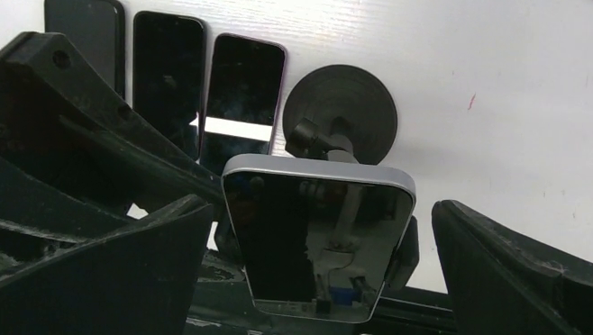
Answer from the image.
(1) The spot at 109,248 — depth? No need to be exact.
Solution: 9 centimetres
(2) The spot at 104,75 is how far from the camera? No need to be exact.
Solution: 39 centimetres
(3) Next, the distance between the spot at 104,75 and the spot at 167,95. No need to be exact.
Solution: 6 centimetres
